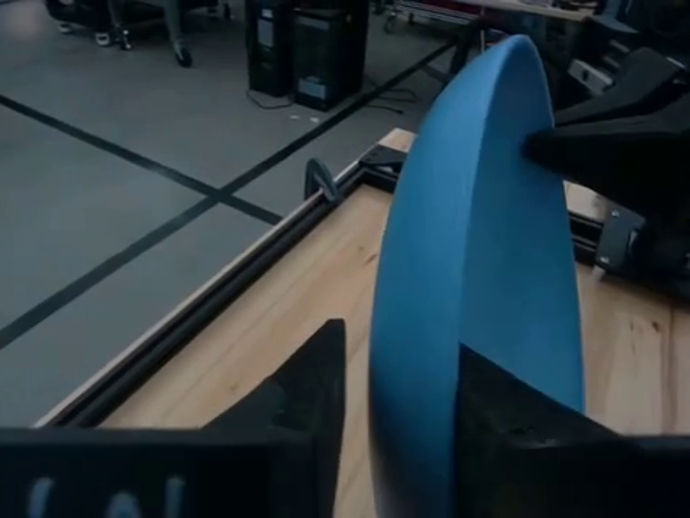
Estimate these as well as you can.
Q: Estimate depth: the point at [286, 131]. (Unit: m) Round it.
A: around 2.7 m
Q: In this picture, how far from the camera is the point at [38, 110], in m? Round it.
A: around 2.7 m
Q: I wonder if the point at [354, 128] is further away from the camera than the point at [479, 29]. Return a boolean.
A: true
Q: Which of the point at [173, 101] and the point at [466, 392] is the camera farther from?
A: the point at [173, 101]
Q: Find the distance between the point at [479, 29] and the point at [173, 101]. (Unit: m) Round it.
A: around 1.8 m
Q: Please verify whether the lens is less than 1 m from the point at [122, 202]. Return a boolean.
A: false
Q: Could you tell me how far apart the point at [354, 128] and the point at [286, 131] really are, in m? Round it.
A: around 0.4 m
Q: How much distance lies between the point at [466, 392] and the point at [38, 110], point to point, in m? Round it.
A: around 3.3 m
